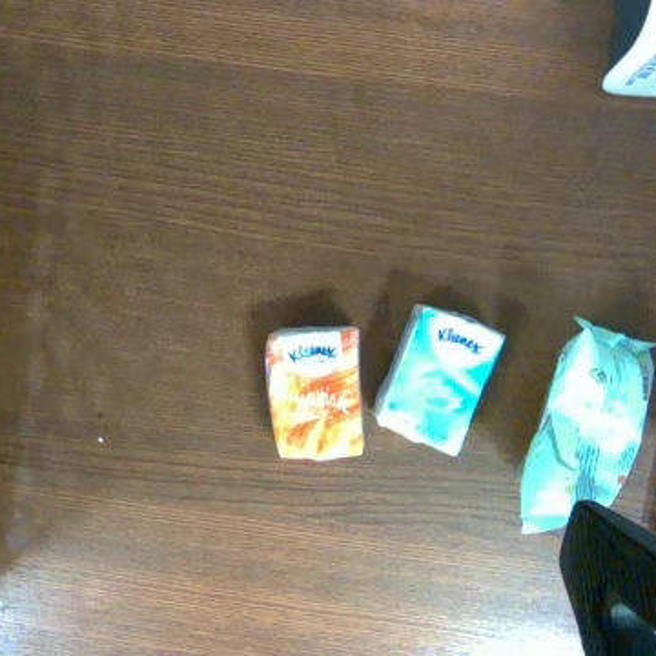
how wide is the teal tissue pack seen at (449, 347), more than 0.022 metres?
yes
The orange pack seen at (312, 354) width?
I'd put it at 0.054 metres.
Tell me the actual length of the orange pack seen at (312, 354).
About 0.079 metres.
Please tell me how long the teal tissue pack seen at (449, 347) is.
I'd say 0.078 metres.
